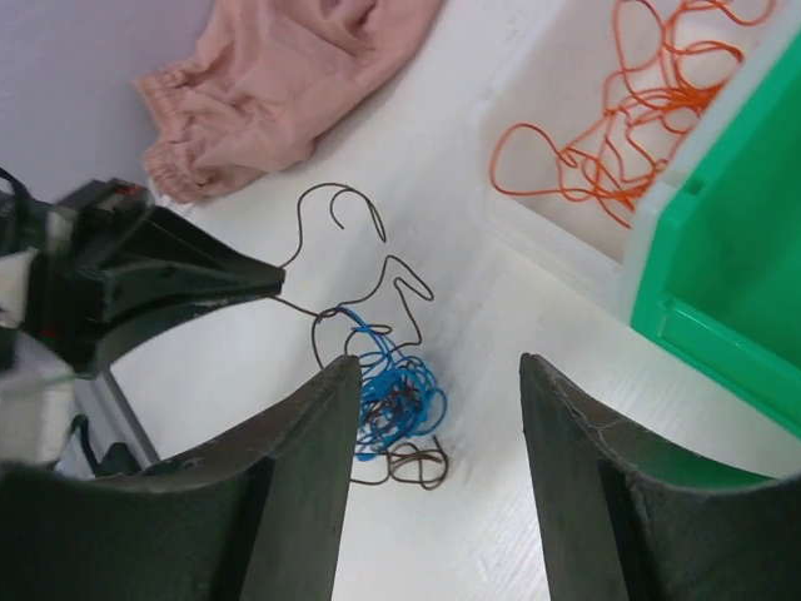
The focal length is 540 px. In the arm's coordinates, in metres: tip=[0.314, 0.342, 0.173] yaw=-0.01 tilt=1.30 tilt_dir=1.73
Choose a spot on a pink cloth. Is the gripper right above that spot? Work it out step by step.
Pink cloth: pixel (292, 56)
Where the gripper would land: (604, 430)
Gap right in the picture ≈ -0.199 m
Gap up in the picture ≈ 0.300 m
Picture right, in the arm's axes = (cos(yaw), sin(yaw)) = (cos(-0.01), sin(-0.01)) = (1.000, -0.010)
Picture up, in the arm's axes = (-sin(yaw), cos(yaw)) = (0.010, 1.000)
Move = gap right × picture right + gap up × picture up = -0.199 × (1.000, -0.010) + 0.300 × (0.010, 1.000) = (-0.196, 0.302) m
New position = tip + move = (0.314, 0.342) + (-0.196, 0.302) = (0.118, 0.644) m
Distance to move = √((-0.196)² + 0.302²) = 0.360 m
Lined up (within 0.02 m)? 0.360 ≥ 0.02, so no
